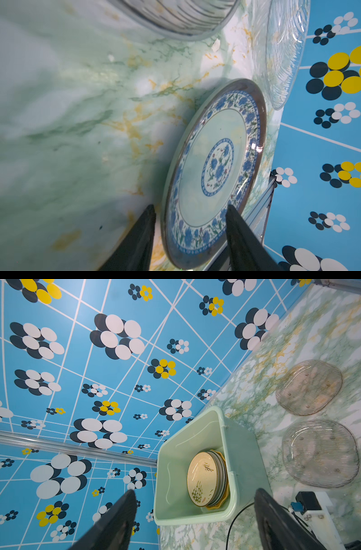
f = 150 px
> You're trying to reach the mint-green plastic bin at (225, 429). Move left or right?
right
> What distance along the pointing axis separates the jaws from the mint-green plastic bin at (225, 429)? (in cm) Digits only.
26.0
